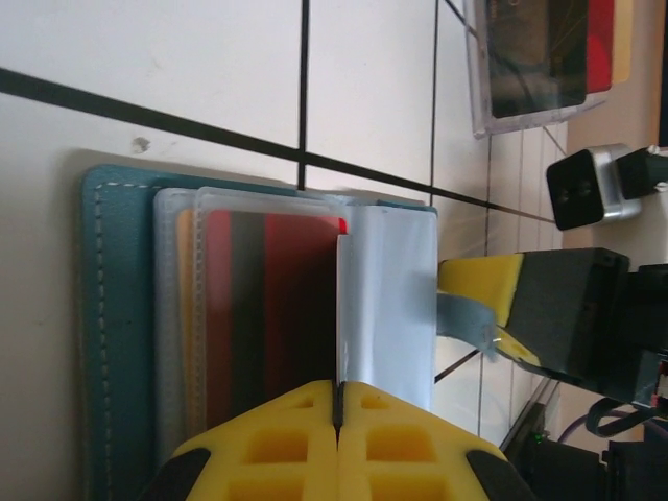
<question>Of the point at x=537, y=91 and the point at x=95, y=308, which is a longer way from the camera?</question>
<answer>the point at x=537, y=91</answer>
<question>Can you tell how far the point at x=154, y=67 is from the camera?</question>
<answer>approx. 8.7 centimetres</answer>
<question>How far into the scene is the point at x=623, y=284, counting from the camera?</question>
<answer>approx. 19.1 centimetres</answer>
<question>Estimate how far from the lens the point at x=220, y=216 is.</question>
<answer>approx. 9.1 centimetres</answer>
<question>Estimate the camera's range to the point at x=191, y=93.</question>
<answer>approx. 9.4 centimetres</answer>
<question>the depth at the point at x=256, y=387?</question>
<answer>approx. 9.9 centimetres</answer>
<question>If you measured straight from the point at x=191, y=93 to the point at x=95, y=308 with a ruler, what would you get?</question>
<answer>approx. 5.1 centimetres</answer>
